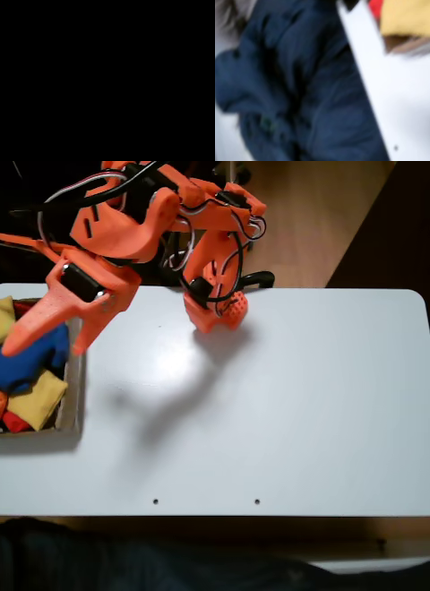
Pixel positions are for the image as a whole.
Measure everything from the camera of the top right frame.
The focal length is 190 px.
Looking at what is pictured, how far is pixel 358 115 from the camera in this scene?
369 millimetres

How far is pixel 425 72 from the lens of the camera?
0.25m

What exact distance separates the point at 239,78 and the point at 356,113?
31.5 cm

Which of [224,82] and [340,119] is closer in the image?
[340,119]

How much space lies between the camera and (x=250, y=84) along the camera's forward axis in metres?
0.50

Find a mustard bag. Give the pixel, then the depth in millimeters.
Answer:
[418,11], 174 millimeters

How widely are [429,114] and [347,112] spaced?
160 millimetres

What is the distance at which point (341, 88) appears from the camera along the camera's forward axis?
398 mm

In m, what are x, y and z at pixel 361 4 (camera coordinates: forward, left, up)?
(0.316, -0.065, 0.127)

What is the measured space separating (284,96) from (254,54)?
0.427ft

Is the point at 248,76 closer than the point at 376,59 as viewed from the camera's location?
No

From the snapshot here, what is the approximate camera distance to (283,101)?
0.48 m

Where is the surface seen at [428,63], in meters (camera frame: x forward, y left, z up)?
(0.246, -0.140, 0.022)

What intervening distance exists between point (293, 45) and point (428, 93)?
32.4 centimetres

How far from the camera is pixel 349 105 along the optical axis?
0.38 metres

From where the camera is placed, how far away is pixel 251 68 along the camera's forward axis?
49.2 centimetres

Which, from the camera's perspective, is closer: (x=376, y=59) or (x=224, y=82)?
(x=376, y=59)

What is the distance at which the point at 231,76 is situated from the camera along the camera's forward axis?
52.8 centimetres
